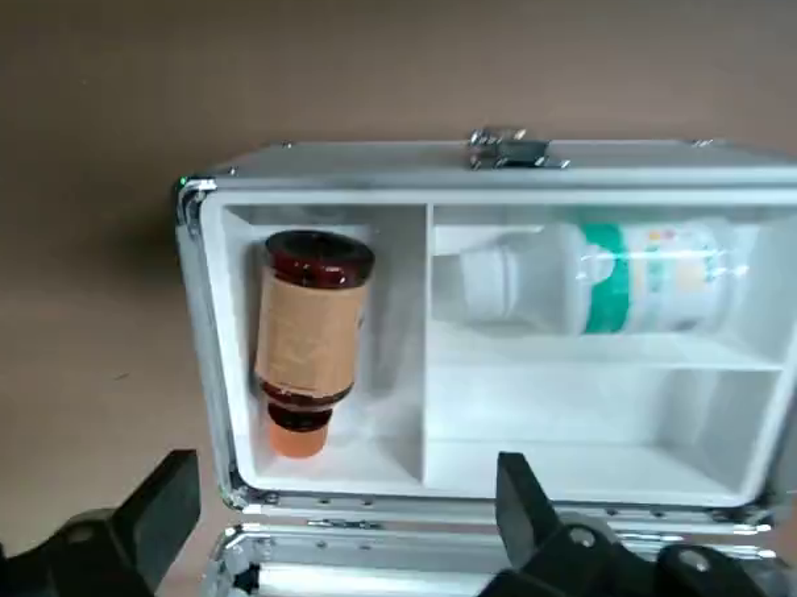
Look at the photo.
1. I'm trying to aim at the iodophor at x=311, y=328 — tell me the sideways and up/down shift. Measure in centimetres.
To line the gripper up with the iodophor at x=311, y=328, it should move 1.8 cm to the left and 3.2 cm up.
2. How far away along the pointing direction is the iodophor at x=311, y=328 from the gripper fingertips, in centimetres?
Counting only the direction the gripper points, the iodophor at x=311, y=328 is ahead of the jaw tips by 4.6 cm.
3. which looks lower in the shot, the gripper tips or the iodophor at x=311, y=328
In the shot, the gripper tips appear lower than the iodophor at x=311, y=328.
